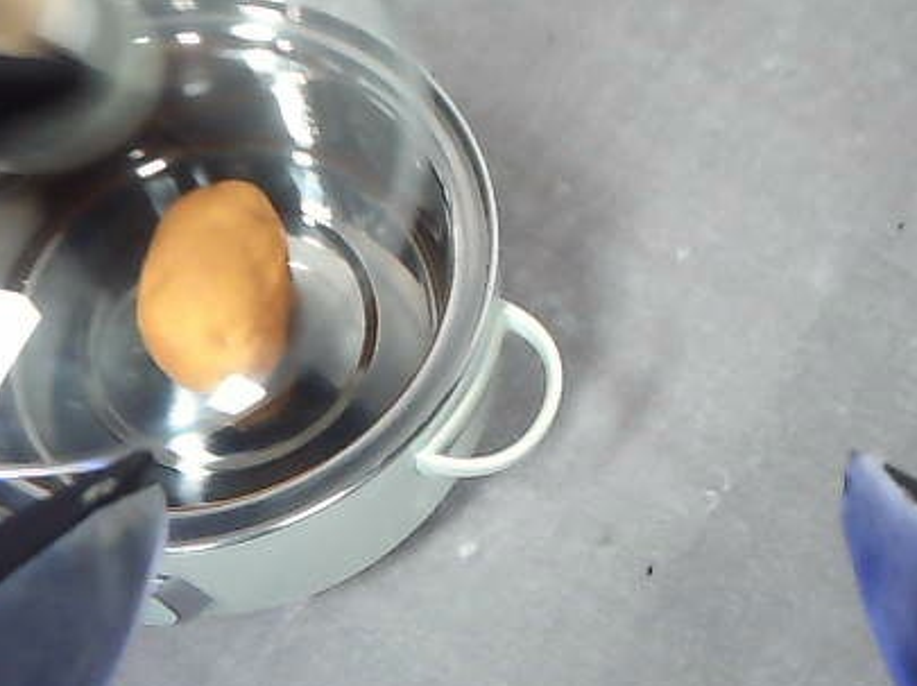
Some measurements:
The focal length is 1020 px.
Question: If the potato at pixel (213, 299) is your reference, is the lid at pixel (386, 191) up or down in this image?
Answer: up

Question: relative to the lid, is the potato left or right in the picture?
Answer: left

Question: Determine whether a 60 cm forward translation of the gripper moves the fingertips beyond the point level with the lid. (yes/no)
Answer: Yes

